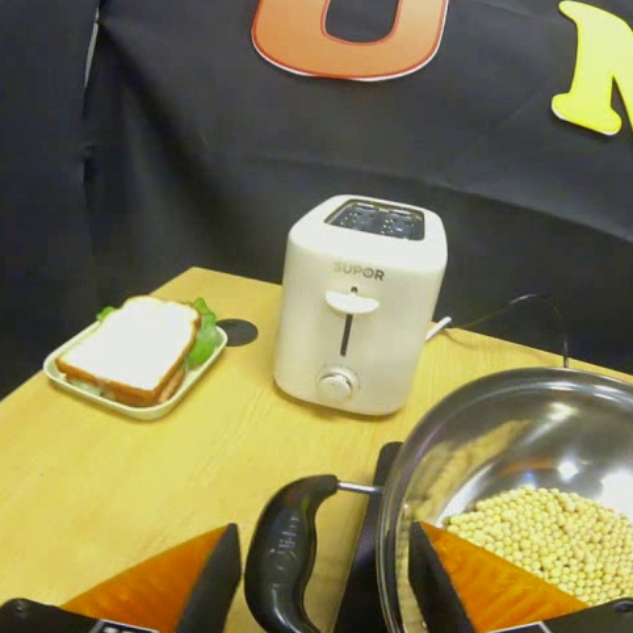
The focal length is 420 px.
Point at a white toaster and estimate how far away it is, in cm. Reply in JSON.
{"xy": [368, 243], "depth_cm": 28.0}
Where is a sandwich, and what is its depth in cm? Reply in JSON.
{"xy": [128, 355], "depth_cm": 31.5}
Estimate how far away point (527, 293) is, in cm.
58.6
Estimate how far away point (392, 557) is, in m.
0.122
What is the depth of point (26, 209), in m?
0.471
